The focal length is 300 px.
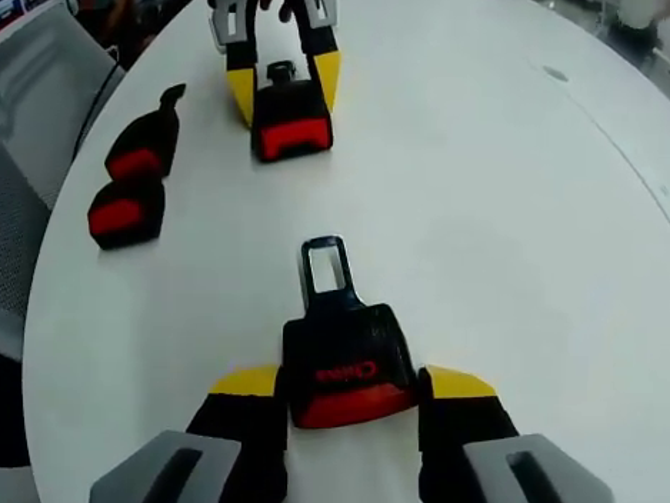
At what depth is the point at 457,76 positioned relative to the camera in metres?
0.25

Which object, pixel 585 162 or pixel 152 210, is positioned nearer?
pixel 152 210

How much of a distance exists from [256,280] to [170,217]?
0.265ft

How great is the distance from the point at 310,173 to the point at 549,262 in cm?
15.9

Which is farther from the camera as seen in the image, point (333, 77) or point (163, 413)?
point (333, 77)

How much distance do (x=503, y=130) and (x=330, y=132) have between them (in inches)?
5.71

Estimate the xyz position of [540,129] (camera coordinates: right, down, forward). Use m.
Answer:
(0.185, -0.109, 0.210)

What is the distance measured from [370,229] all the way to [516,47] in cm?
41.9

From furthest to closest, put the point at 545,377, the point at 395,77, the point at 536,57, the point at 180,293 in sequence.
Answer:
1. the point at 536,57
2. the point at 395,77
3. the point at 180,293
4. the point at 545,377

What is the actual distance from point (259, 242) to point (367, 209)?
6.4 cm

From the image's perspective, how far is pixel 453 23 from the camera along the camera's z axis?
1.175 ft

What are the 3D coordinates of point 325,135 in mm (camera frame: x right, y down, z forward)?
(-7, -76, 187)

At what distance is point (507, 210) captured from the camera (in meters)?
0.17

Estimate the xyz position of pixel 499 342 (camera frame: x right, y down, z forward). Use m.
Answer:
(0.080, 0.045, 0.128)

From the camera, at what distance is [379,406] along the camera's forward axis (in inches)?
4.07

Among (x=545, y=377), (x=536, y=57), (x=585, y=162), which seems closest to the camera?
(x=545, y=377)

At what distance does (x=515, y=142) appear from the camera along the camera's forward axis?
20.0 cm

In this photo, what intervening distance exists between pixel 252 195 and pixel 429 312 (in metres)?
0.12

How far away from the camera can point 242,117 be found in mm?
227

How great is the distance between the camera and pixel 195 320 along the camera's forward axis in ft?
0.47

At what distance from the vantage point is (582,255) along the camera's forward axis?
147 millimetres

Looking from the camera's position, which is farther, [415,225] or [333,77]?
[333,77]

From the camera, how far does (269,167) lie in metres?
0.19
